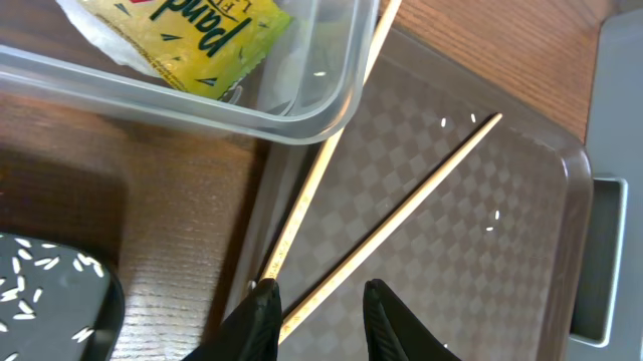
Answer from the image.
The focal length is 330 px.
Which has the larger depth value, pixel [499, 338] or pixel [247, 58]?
Pixel [499, 338].
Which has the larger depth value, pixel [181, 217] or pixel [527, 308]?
Pixel [527, 308].
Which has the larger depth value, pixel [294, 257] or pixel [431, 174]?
Pixel [431, 174].
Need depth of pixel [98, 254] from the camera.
Approximately 15.0 cm.
